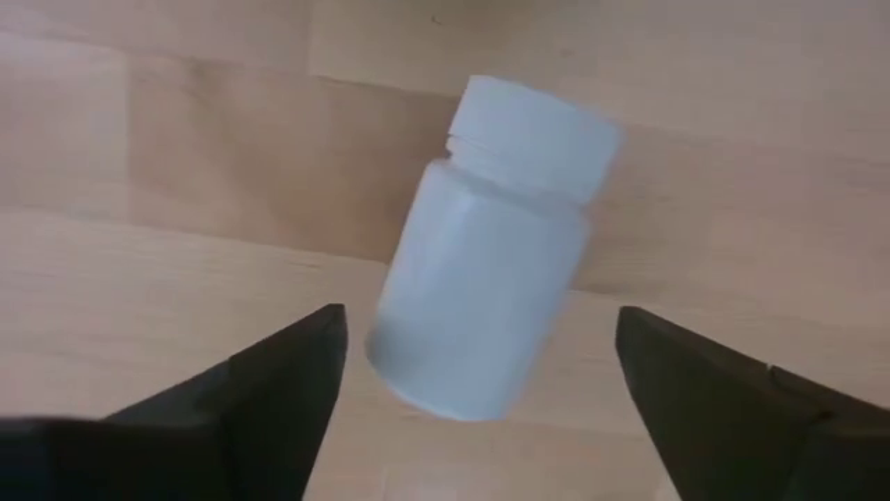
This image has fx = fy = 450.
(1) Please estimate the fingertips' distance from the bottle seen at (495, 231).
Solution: 0.031 meters.
